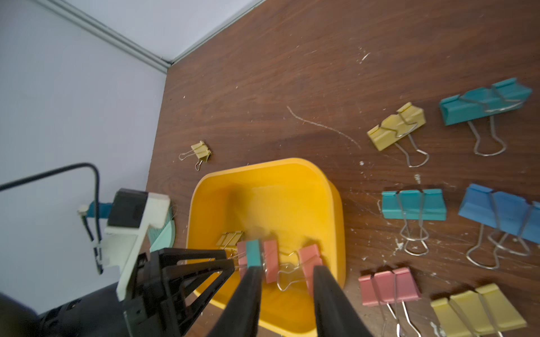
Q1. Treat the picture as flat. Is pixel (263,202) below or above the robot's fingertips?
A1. Pixel (263,202) appears above the robot's fingertips in the picture.

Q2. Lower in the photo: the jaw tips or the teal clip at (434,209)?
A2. In the photo, the jaw tips appear lower than the teal clip at (434,209).

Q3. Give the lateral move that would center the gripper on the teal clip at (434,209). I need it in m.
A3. 0.141 m right, roughly.

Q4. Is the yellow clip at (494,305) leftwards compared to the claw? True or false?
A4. False

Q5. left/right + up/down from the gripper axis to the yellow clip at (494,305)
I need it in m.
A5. The gripper should go 0.172 m right and 0.070 m down.

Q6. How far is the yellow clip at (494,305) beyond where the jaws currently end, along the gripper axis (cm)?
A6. About 2.8 cm along the axis.

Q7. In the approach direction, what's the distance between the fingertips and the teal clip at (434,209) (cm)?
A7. The teal clip at (434,209) is 7.7 cm ahead.

